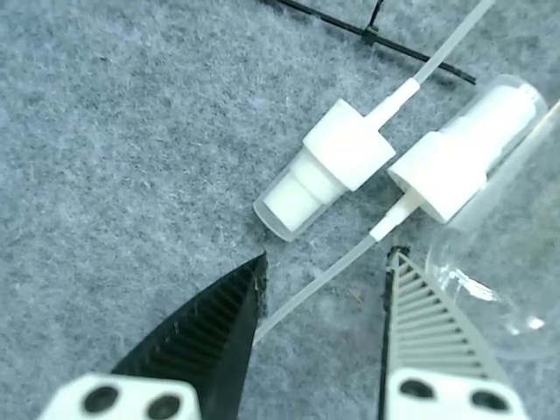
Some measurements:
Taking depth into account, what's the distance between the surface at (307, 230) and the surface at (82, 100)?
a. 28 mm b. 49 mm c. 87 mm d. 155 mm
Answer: c. 87 mm
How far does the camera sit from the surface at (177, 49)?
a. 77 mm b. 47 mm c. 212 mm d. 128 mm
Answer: d. 128 mm
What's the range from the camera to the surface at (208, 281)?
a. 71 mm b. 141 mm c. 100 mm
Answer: b. 141 mm
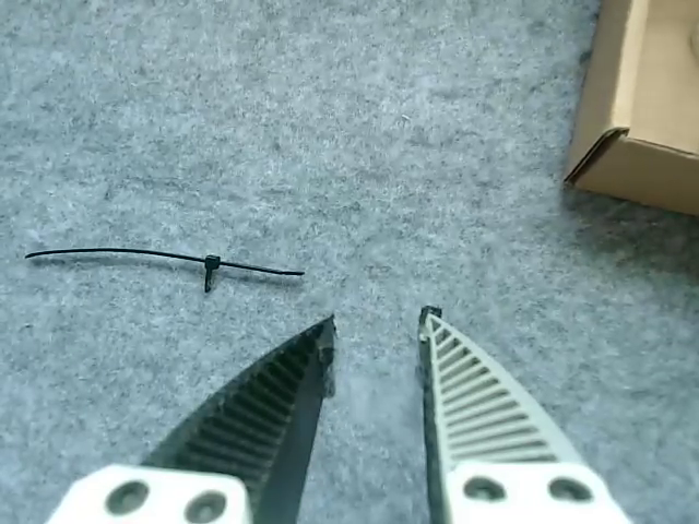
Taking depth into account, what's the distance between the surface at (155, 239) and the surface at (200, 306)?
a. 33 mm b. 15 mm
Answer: a. 33 mm
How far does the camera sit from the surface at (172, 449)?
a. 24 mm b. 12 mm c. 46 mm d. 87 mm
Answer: d. 87 mm
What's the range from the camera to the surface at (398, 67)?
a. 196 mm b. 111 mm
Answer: a. 196 mm
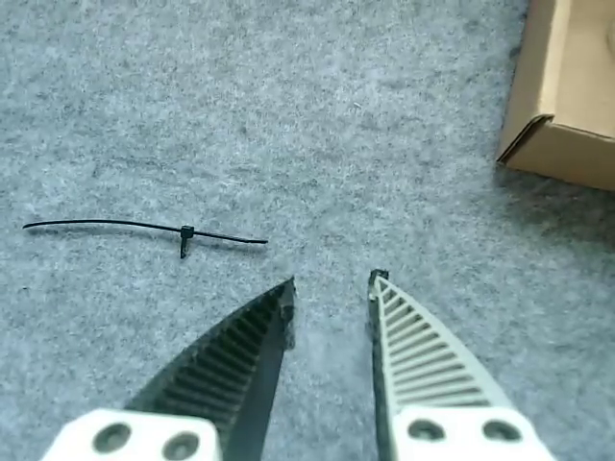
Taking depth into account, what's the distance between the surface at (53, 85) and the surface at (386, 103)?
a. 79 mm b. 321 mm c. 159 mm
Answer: c. 159 mm
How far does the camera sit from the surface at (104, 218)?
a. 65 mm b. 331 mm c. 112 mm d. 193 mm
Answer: d. 193 mm
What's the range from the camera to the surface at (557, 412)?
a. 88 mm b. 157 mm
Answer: b. 157 mm
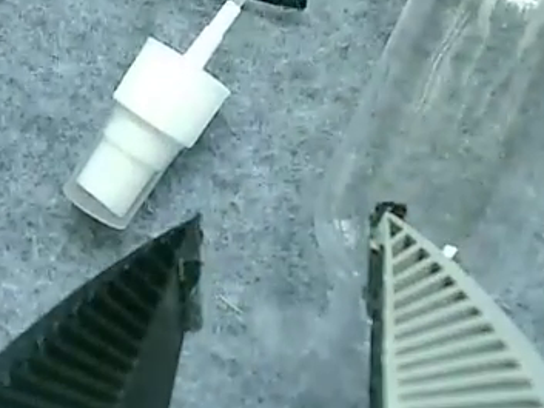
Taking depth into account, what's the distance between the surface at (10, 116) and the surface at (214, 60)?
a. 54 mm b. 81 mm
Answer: a. 54 mm
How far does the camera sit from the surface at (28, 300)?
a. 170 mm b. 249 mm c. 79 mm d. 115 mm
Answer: a. 170 mm
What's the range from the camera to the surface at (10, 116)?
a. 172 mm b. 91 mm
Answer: a. 172 mm
